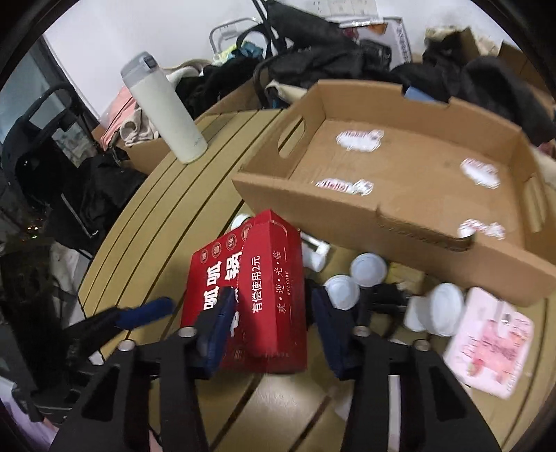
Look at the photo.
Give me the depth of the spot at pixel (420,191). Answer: The spot at pixel (420,191) has a depth from the camera of 18.3 cm.
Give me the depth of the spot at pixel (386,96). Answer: The spot at pixel (386,96) has a depth from the camera of 20.9 cm.
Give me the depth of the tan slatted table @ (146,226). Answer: The tan slatted table @ (146,226) has a depth from the camera of 30.0 cm.
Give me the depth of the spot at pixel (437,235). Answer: The spot at pixel (437,235) has a depth from the camera of 11.1 cm.
